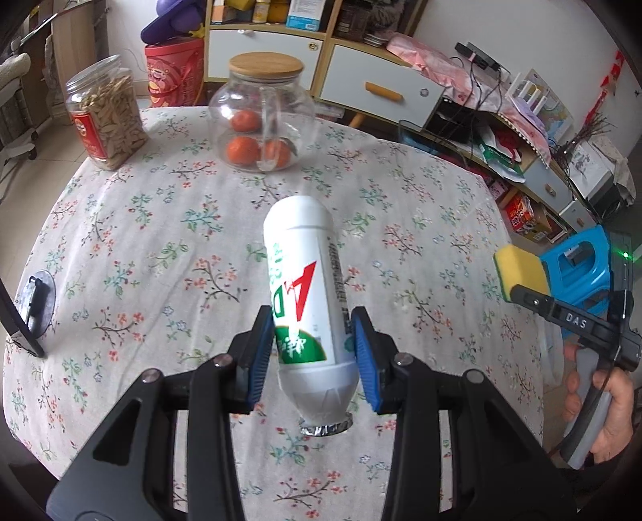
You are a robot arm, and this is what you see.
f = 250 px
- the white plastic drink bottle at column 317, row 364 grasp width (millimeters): 33
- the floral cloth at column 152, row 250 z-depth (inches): 8.2
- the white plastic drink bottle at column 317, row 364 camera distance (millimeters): 92
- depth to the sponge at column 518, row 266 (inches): 7.4
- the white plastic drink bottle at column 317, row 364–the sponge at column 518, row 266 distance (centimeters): 23.4
